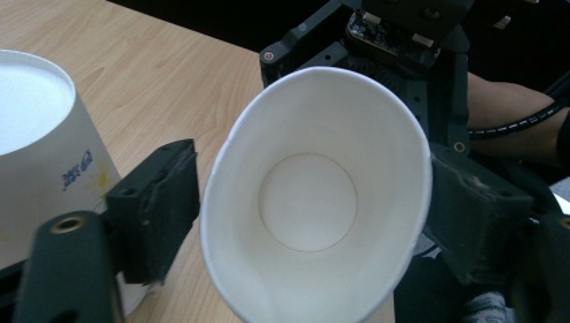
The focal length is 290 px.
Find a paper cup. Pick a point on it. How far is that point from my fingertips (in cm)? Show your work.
Where the fingertips would meet: pixel (311, 166), depth ≈ 11.2 cm
Paper cup: pixel (317, 194), depth ≈ 11.6 cm
Forward = object depth - fingertip depth = 11.6 - 11.2 = 0.4 cm
Right of the fingertips ≈ 0.3 cm
Down from the fingertips ≈ 1.1 cm
Total distance = √(forward² + right² + down²) = √(0.4² + 0.3² + 1.1²) = 1.2 cm
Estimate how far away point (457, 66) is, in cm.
14.7
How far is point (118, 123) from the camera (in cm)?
31.6
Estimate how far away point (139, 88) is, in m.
0.357
